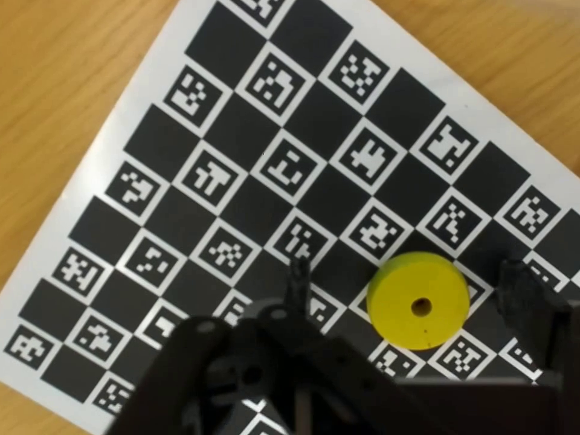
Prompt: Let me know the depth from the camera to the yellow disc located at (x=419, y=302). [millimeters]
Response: 161 mm

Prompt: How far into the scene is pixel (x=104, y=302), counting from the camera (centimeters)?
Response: 17.6 cm

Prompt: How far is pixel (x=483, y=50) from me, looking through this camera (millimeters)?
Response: 147 mm

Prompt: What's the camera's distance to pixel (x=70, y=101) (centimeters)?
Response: 17.0 cm

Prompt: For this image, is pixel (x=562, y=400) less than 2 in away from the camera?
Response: no

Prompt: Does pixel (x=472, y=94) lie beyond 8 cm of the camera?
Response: yes

